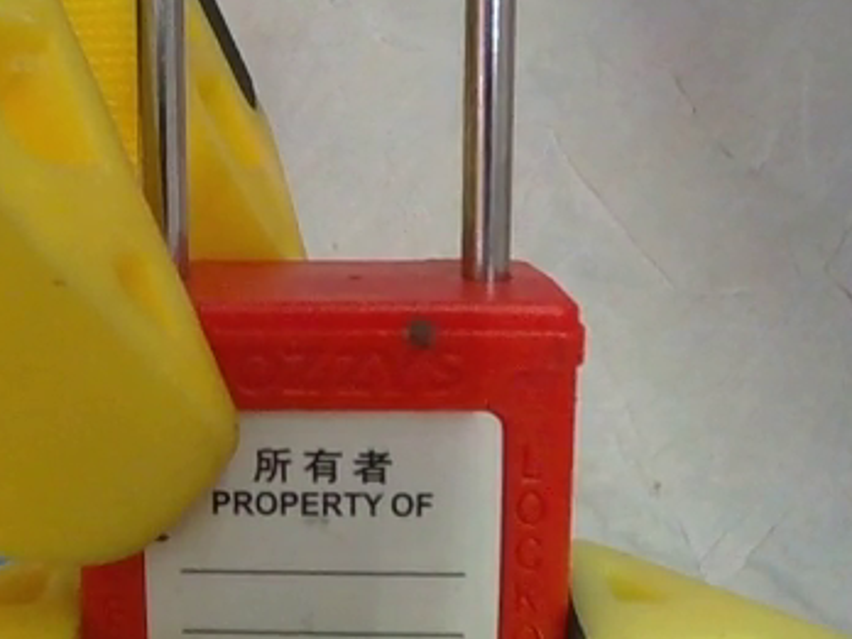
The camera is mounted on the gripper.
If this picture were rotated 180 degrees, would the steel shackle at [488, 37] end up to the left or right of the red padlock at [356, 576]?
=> left
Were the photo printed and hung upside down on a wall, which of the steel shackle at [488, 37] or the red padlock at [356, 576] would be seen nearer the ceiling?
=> the red padlock
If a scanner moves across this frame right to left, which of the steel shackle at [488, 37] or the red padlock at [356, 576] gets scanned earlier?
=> the steel shackle
